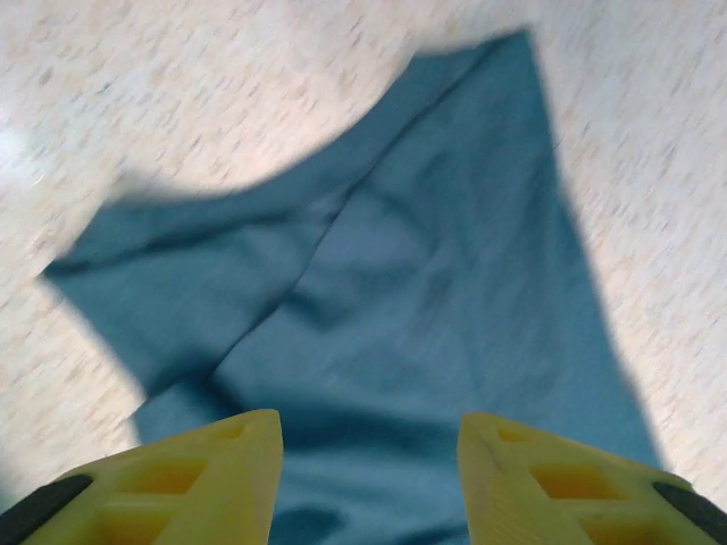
Does the spot at pixel x=678, y=82 fall at a range of less than 10 cm from the camera? Answer yes or no.
Answer:
no
what depth is the creased cloth near x=432, y=285 at
Give it in cm. Roughly is fine.
Answer:
23
How far away from the viewer does the spot at pixel x=517, y=83 sit? Give it in cm. Roughly is fine.
Answer:
21
What's the range from the camera to the spot at pixel x=701, y=109? Give it in cm. Roughly is fine.
Answer:
23
In the actual world, the creased cloth near x=432, y=285 is how far from the spot at pixel x=690, y=229? Give it in cm. Roughly is fine.
Answer:
15
Along the viewing direction, how far away is the spot at pixel x=595, y=168? Give it in cm. Roughly is fine.
Answer:
23
Camera-to-spot at pixel x=600, y=269 range? Give it in cm. Roughly is fine.
Answer:
24
